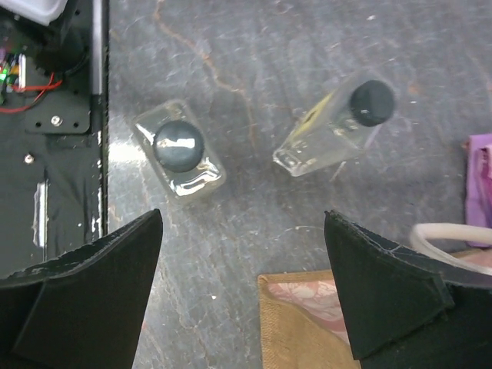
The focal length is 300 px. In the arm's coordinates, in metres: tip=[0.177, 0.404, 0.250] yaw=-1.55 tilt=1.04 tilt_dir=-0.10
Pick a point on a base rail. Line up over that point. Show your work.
Base rail: at (66, 161)
Going straight down, the gripper lands at: (204, 224)
Error right in the picture ≈ -0.166 m
Error up in the picture ≈ 0.072 m
Picture right, in the arm's axes = (cos(yaw), sin(yaw)) = (cos(-1.55), sin(-1.55)) = (0.021, -1.000)
Picture up, in the arm's axes = (-sin(yaw), cos(yaw)) = (1.000, 0.021)
Move = error right * picture right + error up * picture up = -0.166 * (0.021, -1.000) + 0.072 * (1.000, 0.021) = (0.069, 0.168) m
Target = tip + move = (0.177, 0.404) + (0.069, 0.168) = (0.246, 0.572) m
Distance to move = sqrt(0.069^2 + 0.168^2) = 0.182 m
Lined up before moving (within 0.02 m)? 0.182 >= 0.02, so no
